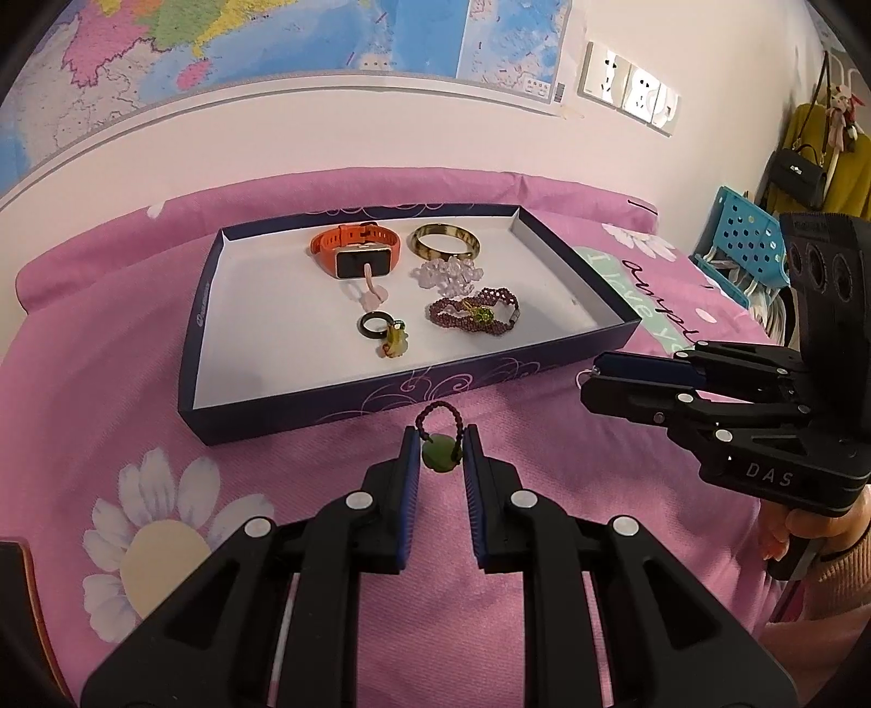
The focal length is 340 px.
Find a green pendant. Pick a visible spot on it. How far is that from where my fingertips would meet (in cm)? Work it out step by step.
Where the fingertips would meet: at (438, 438), depth: about 13.1 cm
Green pendant: at (436, 451), depth: about 11.9 cm
Forward = object depth - fingertip depth = 11.9 - 13.1 = -1.2 cm
Right of the fingertips: about -0.1 cm
Down from the fingertips: about 0.2 cm
Total distance = sqrt(forward^2 + right^2 + down^2) = sqrt((-1.2)^2 + (-0.1)^2 + 0.2^2) = 1.2 cm
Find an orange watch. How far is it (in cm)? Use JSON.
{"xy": [343, 249], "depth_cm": 22.6}
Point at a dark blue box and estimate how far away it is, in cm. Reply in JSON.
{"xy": [255, 416], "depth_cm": 13.6}
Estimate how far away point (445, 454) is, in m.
0.119
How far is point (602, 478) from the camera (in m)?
0.161
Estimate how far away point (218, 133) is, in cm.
22.6
